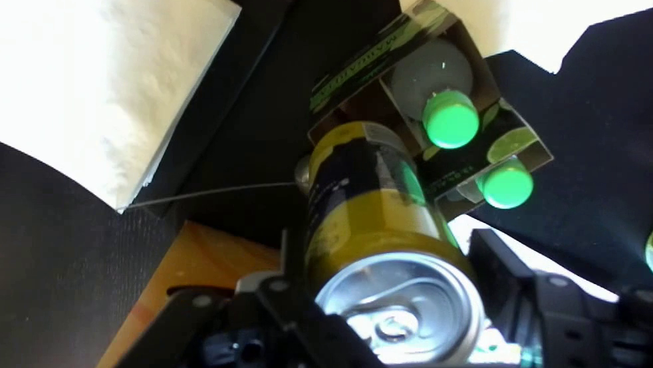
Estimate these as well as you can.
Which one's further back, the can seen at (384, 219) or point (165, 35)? point (165, 35)
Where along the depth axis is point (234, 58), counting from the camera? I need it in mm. 365 mm
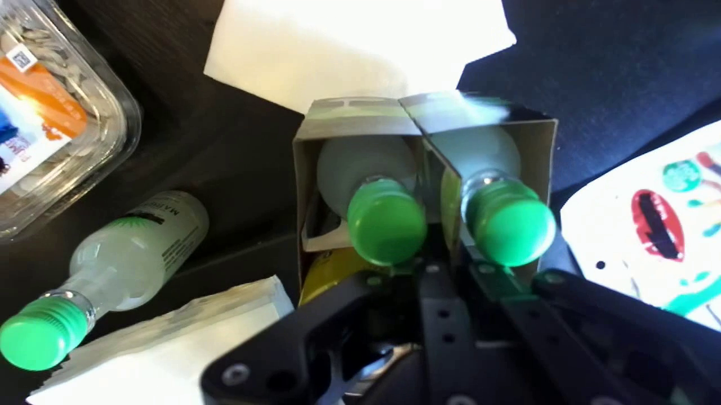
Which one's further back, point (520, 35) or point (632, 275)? point (632, 275)
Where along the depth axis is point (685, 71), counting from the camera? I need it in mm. 316 mm
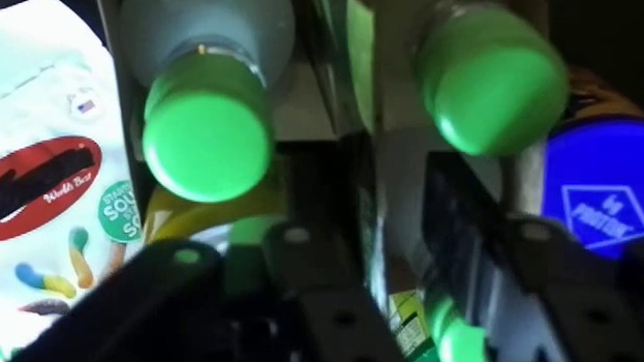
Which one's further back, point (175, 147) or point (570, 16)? point (570, 16)
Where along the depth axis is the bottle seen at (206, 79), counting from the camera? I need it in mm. 141 mm
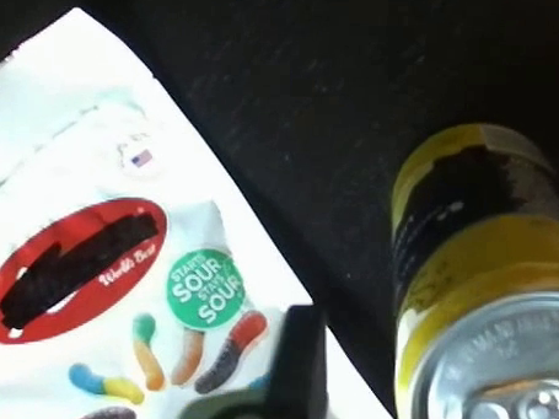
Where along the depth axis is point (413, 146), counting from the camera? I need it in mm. 307 mm
